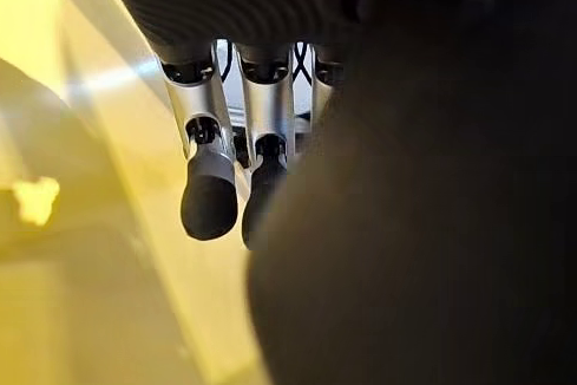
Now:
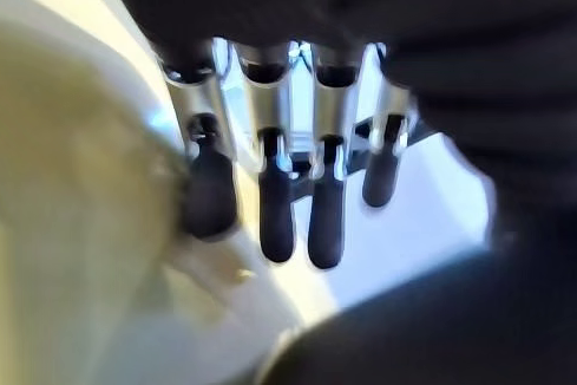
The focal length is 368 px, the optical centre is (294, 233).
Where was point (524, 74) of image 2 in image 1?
on the gripper
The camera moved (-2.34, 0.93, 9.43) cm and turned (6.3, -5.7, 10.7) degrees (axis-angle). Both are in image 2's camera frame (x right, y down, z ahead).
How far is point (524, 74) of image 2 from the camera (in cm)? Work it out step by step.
In image 1: it moves with the camera, so can't triangulate
Depth ≈ 6.0 cm
